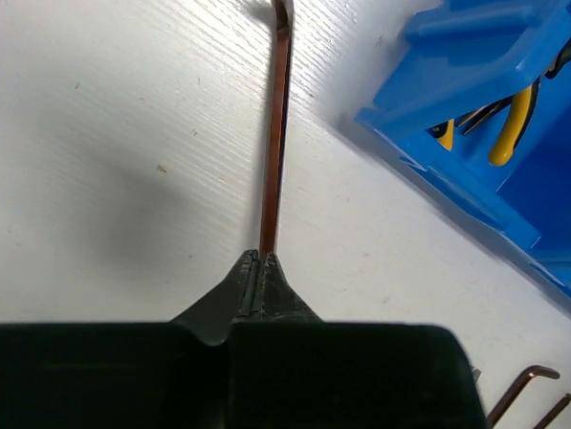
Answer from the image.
Q: Identify the one closer to the camera: the spot at pixel column 199, row 311 or the spot at pixel column 279, row 77.
A: spot at pixel column 199, row 311
Q: Between the spot at pixel column 251, row 126 and the spot at pixel column 540, row 64, which is further from where the shot was taken?
A: spot at pixel column 251, row 126
Q: Would you say the spot at pixel column 308, row 229 is behind the spot at pixel column 57, row 159, depth-wise, from the camera's view? (yes/no)
A: Yes
Q: what's the real distance the spot at pixel column 57, row 159 to the spot at pixel column 230, row 153
(Unit: millimeters) No need to be exact.
A: 100
Q: What distance is the spot at pixel column 230, row 153 from the camera at? (Unit: millimeters) No need to be exact.
A: 233
Q: Between the spot at pixel column 251, row 126 and the spot at pixel column 279, row 77, what's the distance? (Unit: millimeters) No need to be exact.
A: 34
